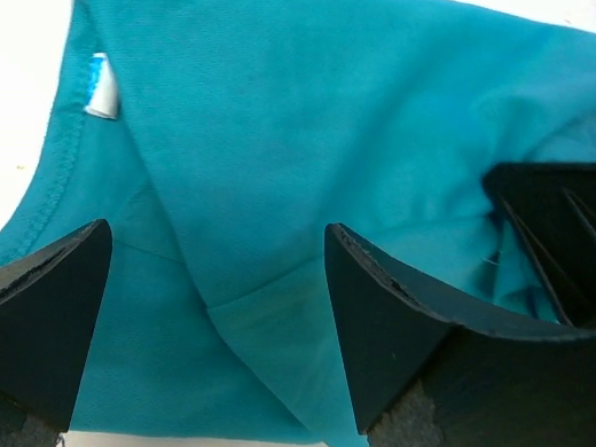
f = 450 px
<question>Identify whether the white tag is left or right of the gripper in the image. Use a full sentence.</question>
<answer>Relative to the gripper, the white tag is on the left.</answer>
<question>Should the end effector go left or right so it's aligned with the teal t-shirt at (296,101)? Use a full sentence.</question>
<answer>Relative to the gripper, the teal t-shirt is on the right.</answer>
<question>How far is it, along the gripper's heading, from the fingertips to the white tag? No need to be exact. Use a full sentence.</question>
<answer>Moving straight along its axis, the tool tip reaches the level of the white tag after 5 cm.</answer>
